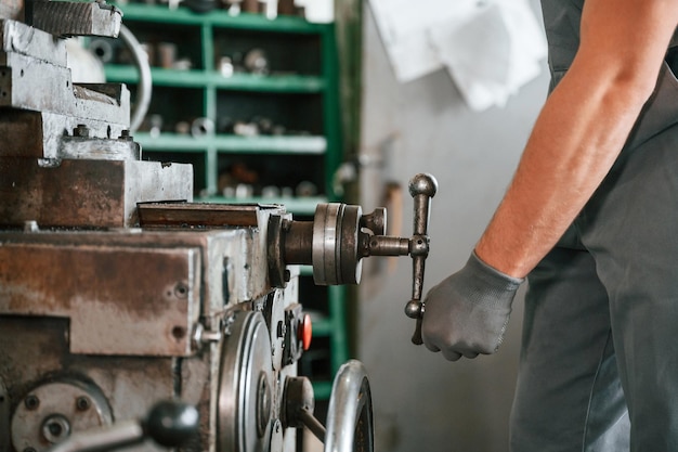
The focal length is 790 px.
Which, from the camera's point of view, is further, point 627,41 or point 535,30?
point 535,30

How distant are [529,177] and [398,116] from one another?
1.85 metres

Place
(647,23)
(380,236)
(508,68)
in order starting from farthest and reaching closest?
(508,68), (380,236), (647,23)

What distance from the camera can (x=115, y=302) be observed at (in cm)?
91

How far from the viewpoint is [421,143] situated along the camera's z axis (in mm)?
2908

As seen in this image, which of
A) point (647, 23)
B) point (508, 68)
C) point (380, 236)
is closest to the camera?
point (647, 23)

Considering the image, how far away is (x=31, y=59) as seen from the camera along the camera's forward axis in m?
1.07

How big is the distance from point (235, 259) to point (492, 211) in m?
2.02

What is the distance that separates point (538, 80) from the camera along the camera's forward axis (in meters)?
2.88

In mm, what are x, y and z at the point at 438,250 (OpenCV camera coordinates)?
(363, 91, 2902)

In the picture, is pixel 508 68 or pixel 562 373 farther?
pixel 508 68

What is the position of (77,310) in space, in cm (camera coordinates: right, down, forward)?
(-30, 10, 92)

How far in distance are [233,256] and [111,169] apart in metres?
0.21

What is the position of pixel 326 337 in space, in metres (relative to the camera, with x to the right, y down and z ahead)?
(-0.06, 0.50, 3.55)

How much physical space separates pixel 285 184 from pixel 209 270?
2815mm

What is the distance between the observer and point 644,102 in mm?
1057

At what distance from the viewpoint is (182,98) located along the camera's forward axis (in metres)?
3.57

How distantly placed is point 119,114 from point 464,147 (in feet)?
5.77

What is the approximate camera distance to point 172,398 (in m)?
0.93

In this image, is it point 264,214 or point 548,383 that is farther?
point 548,383

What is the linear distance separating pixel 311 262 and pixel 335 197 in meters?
2.21

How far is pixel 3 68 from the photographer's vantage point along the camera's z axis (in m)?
1.02

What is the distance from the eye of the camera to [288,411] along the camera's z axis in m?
1.30
